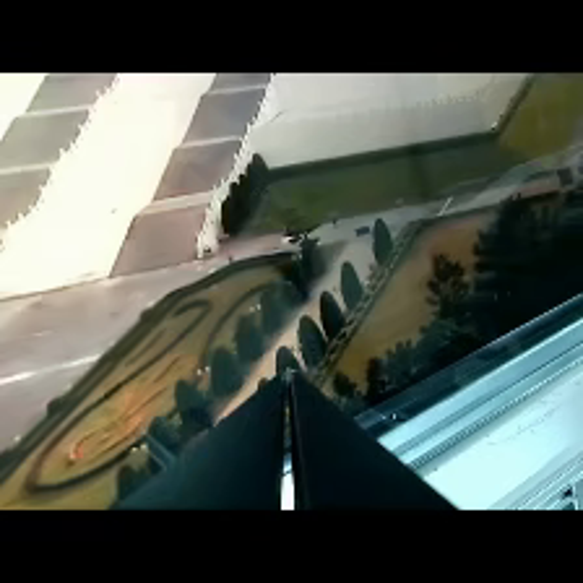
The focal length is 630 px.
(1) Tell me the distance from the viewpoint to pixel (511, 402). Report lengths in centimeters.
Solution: ~53.1 centimeters
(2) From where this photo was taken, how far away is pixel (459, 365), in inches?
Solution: ~19.8 inches
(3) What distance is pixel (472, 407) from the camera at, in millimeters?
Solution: ~512 millimeters
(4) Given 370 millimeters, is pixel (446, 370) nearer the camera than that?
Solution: no
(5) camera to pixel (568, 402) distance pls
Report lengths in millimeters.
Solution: ~566 millimeters
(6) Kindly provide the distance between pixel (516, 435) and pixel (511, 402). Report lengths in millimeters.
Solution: ~31 millimeters
